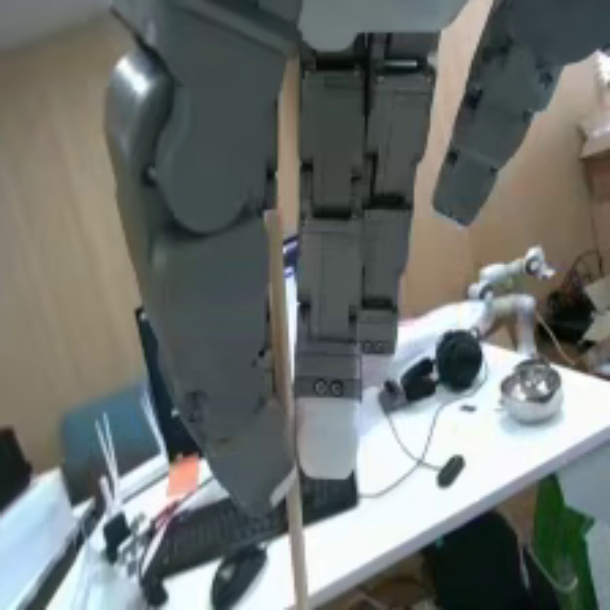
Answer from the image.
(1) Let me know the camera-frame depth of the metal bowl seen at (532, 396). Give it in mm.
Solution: Roughly 711 mm.
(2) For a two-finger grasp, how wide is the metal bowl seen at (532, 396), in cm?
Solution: Roughly 11.7 cm.
